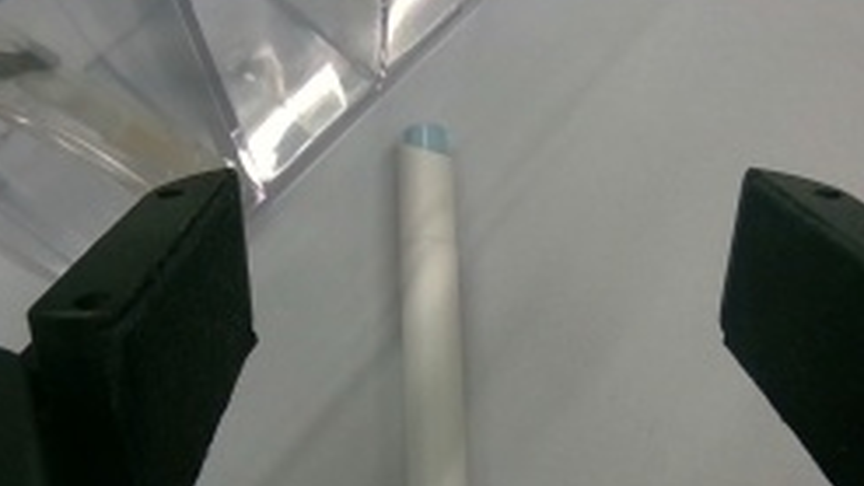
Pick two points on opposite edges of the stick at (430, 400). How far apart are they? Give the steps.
Actual size: about 1.3 cm
Opposite edges: (404, 401), (464, 399)
Size in the image = sqrt((464 - 404)^2 + (401 - 399)^2) = 60 px
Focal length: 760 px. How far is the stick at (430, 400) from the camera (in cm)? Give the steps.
Depth = focal length * actual size / size in the image = 760 * 1.3 / 60 = 16.5 cm
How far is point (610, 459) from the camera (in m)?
0.169
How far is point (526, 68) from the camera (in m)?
0.196
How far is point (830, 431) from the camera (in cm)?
8.8
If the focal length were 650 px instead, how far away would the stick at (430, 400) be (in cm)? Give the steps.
Depth = focal length * actual size / size in the image = 650 * 1.3 / 60 = 14.1 cm
